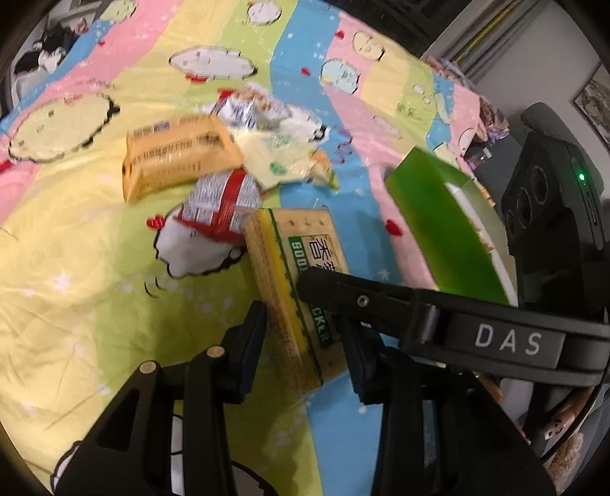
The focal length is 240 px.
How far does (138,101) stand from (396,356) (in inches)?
12.72

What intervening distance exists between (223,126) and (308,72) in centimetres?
40.2

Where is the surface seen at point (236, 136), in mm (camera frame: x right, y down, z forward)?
(-62, -103, 188)

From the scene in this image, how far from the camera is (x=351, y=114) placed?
385 mm

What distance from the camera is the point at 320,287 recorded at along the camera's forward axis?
4.26 inches

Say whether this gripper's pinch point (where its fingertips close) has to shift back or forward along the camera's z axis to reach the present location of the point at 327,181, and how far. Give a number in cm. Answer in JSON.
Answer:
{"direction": "forward", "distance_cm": 7.2}

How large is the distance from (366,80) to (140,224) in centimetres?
59.9

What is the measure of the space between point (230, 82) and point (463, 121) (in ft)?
2.48

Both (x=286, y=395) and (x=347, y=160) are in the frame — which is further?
(x=347, y=160)

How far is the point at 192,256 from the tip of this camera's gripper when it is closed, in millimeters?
79

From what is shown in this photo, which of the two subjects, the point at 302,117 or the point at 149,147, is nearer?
the point at 149,147

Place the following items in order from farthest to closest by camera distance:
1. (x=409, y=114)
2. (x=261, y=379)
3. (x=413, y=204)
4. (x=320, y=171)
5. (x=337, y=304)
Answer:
(x=409, y=114)
(x=413, y=204)
(x=320, y=171)
(x=261, y=379)
(x=337, y=304)

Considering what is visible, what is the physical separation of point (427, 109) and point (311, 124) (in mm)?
481

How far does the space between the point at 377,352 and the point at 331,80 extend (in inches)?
22.62

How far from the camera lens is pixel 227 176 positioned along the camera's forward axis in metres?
0.16

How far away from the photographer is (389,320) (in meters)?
0.07

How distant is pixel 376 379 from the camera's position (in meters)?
0.07

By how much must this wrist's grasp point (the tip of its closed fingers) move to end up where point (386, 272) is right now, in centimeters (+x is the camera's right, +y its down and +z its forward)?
(7.6, -1.3, 7.8)

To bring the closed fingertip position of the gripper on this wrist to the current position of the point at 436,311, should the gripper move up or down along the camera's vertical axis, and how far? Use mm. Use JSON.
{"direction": "up", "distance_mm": 20}

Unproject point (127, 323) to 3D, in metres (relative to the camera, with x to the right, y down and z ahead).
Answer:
(-0.099, 0.041, 0.097)

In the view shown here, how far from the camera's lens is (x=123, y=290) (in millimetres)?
105

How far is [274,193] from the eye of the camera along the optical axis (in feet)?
0.65

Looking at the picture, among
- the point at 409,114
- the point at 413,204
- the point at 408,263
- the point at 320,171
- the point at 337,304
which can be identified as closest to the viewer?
the point at 337,304

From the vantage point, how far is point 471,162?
2.184 feet

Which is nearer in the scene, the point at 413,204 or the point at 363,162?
the point at 413,204

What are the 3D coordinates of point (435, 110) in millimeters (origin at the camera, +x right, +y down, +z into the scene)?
(390, -417, 527)

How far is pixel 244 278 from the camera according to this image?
0.15 metres
